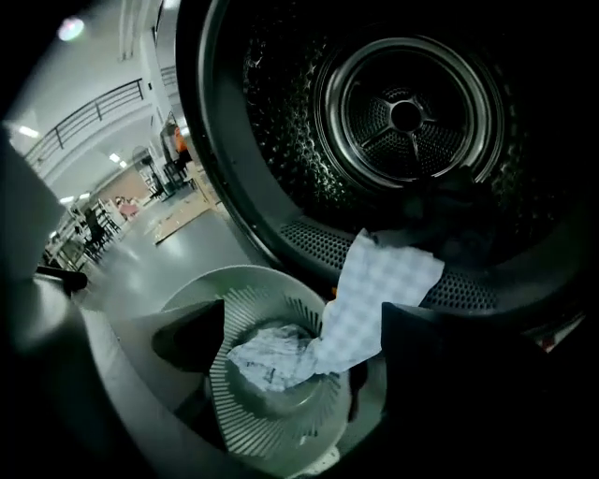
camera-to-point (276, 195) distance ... 0.218 m
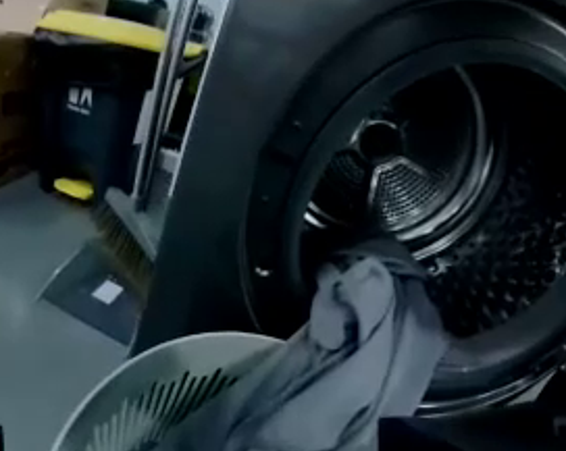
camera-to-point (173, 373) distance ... 0.292 m
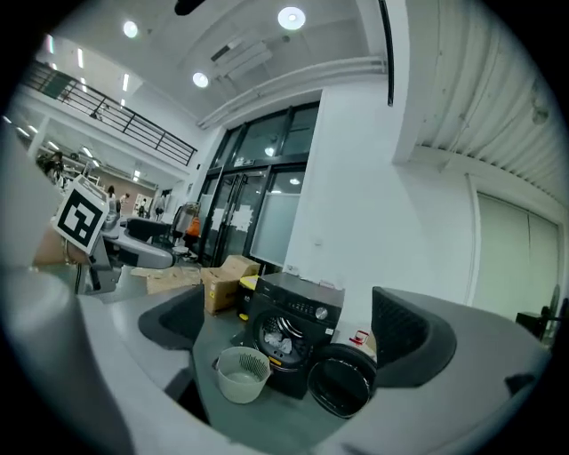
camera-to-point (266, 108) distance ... 2.996 m
